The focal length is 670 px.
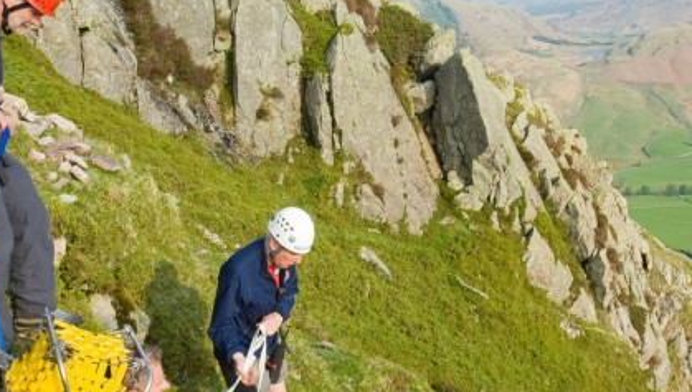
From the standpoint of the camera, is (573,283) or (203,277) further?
(573,283)

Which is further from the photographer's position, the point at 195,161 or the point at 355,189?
the point at 355,189

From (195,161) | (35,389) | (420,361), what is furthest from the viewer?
(195,161)

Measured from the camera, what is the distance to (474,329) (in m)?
21.5

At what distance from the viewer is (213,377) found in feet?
36.5

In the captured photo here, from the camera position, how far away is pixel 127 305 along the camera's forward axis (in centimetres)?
1064

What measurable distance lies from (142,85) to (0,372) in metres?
17.7

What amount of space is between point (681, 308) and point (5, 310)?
117 ft

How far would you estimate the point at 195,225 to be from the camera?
674 inches

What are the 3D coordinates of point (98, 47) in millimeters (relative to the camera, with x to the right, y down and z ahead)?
(-8080, -4794, 22389)

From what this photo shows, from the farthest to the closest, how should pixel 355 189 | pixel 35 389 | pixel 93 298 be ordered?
pixel 355 189 → pixel 93 298 → pixel 35 389

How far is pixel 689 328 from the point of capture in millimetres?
34813

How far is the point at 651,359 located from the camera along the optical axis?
99.7ft

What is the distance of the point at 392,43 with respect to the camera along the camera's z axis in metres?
31.1

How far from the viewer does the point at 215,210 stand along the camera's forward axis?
62.6 feet

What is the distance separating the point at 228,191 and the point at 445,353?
8258mm

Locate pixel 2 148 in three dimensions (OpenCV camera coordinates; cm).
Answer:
(-369, -50, 732)

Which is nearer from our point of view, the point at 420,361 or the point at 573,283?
the point at 420,361

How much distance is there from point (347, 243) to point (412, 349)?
4.81 metres

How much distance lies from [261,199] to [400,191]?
22.0 feet

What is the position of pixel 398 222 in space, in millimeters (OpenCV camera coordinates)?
(2066, 1085, 26241)

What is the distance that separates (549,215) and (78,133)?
21.1 metres

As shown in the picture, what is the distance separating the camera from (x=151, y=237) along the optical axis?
42.1ft
